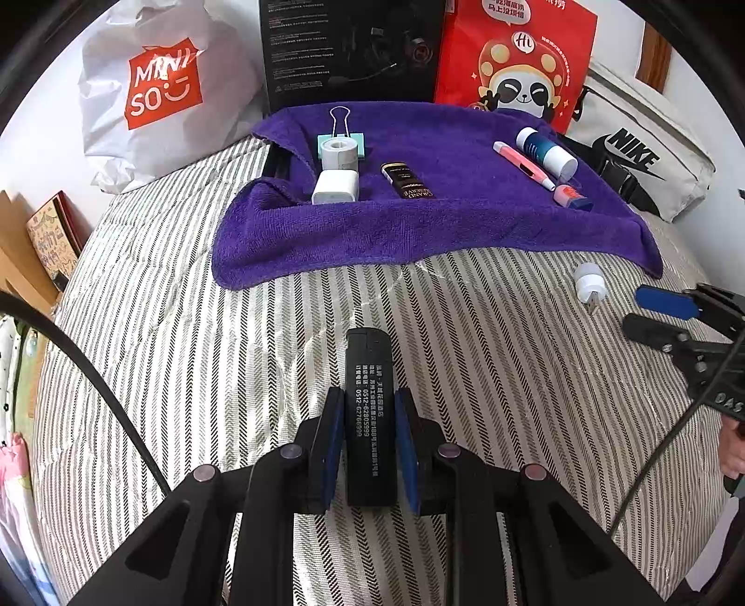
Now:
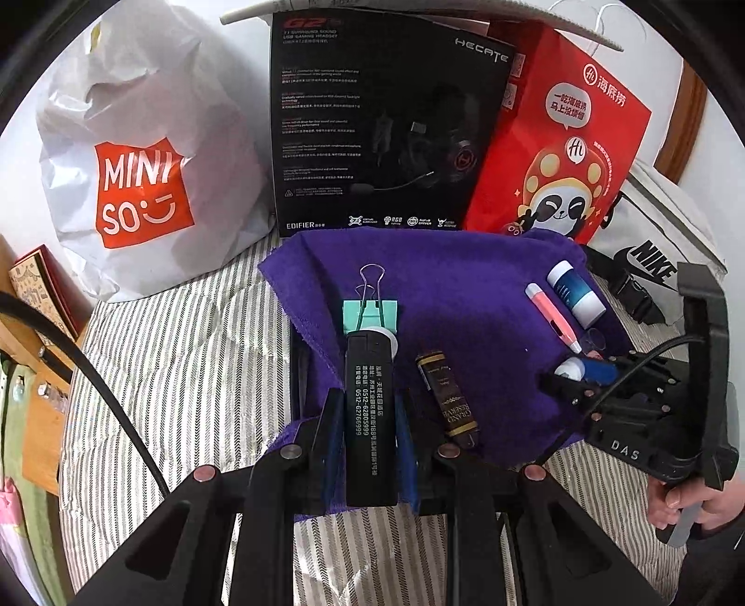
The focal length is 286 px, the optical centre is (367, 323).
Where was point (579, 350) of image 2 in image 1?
[552, 186]
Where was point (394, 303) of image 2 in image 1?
[361, 135]
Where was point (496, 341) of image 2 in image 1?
[462, 168]
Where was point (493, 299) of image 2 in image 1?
[460, 148]
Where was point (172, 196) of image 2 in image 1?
[188, 78]
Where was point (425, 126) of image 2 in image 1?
[382, 30]
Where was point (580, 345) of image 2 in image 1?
[554, 183]
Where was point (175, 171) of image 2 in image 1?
[192, 59]
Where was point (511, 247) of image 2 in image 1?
[479, 118]
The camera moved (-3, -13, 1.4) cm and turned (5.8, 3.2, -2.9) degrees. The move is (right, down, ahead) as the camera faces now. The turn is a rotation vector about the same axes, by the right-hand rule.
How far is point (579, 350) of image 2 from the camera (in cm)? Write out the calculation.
In image 1: (552, 186)
Lens distortion: too large to triangulate
Depth by eye ≈ 22.2 cm
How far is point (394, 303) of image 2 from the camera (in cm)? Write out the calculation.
In image 1: (361, 135)
Lens distortion: too large to triangulate
Depth by eye ≈ 21.5 cm
